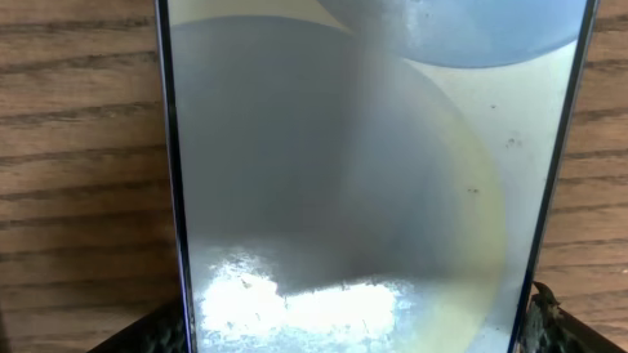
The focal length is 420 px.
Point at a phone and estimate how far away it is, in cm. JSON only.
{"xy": [373, 59], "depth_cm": 7.6}
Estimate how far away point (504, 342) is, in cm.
9.6
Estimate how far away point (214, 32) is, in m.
0.074
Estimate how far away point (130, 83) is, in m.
0.078
